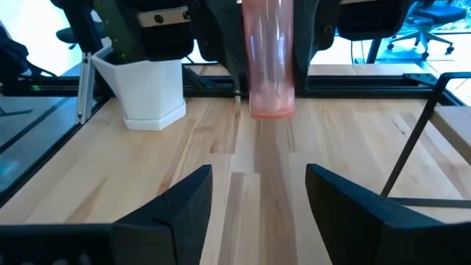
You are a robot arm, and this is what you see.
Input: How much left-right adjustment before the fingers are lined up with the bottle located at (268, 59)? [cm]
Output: right: 0.3
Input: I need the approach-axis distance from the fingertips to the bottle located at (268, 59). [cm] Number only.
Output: 2.1
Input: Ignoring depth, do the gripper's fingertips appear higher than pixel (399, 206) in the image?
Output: yes
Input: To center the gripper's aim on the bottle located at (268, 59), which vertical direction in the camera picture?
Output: up
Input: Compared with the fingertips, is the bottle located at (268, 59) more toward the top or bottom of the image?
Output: top
